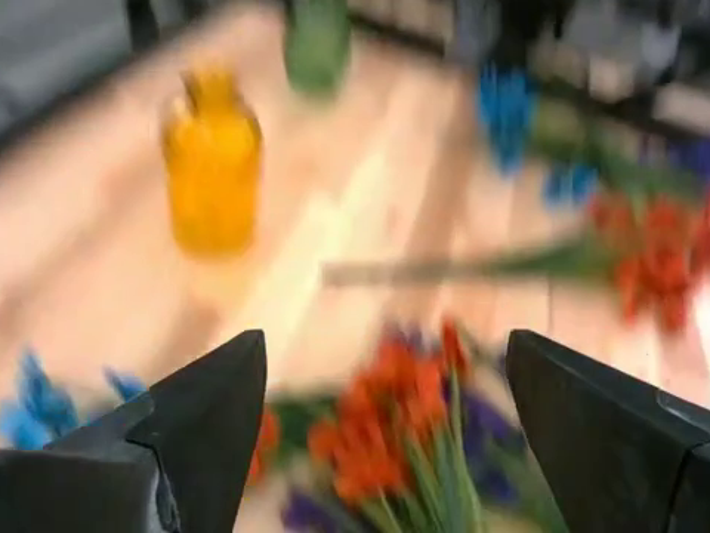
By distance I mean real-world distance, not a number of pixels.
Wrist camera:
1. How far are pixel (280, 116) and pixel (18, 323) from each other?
roughly 11.9 inches
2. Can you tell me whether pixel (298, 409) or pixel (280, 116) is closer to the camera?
pixel (298, 409)
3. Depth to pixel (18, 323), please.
roughly 11.1 inches
